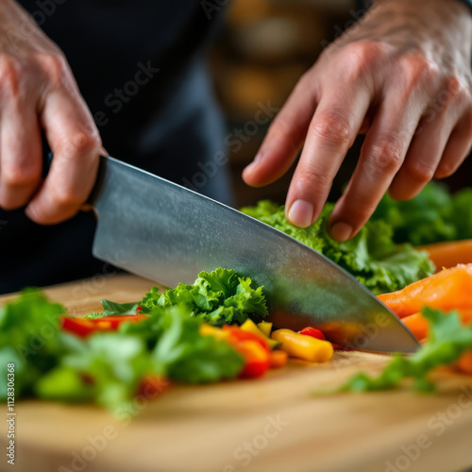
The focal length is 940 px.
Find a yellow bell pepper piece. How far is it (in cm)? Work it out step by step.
Position in the image: (304, 345)
Edge pixels: (272, 334), (331, 356)
Apparent size = √((331 − 272)² + (356 − 334)²) = 63 px
Physical size ≈ 3.1 cm
Depth = focal length × physical size / apparent size = 940 × 3.1 / 63 = 46.3 cm
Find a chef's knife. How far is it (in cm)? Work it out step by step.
Position in the image: (240, 244)
Edge pixels: (92, 193), (415, 341)
Apparent size = √((415 − 92)² + (341 − 193)²) = 355 px
Physical size ≈ 19.8 cm
Depth = focal length × physical size / apparent size = 940 × 19.8 / 355 = 52.4 cm
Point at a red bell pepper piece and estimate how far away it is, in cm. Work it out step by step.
Position in the image: (249, 351)
Edge pixels: (233, 326), (263, 374)
Apparent size = √((263 − 233)² + (374 − 326)²) = 57 px
Physical size ≈ 2.7 cm
Depth = focal length × physical size / apparent size = 940 × 2.7 / 57 = 44.5 cm
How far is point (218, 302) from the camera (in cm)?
49.7
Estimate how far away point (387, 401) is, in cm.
41.2
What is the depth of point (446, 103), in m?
0.581
